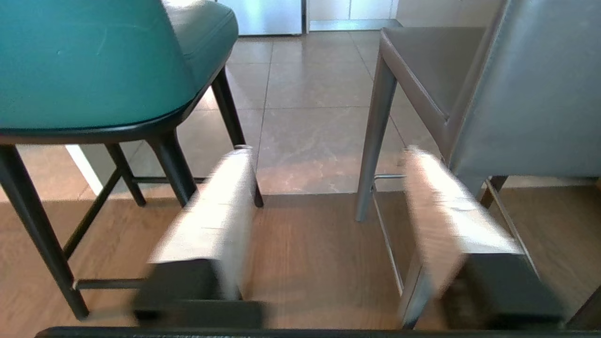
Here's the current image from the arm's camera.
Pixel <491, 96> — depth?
26.7 centimeters.
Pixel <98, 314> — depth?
74.3 centimeters.
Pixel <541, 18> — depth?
22.3 centimeters.
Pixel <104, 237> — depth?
91.5 centimeters.
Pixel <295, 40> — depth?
220.4 centimeters.
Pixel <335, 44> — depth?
214.6 centimeters.
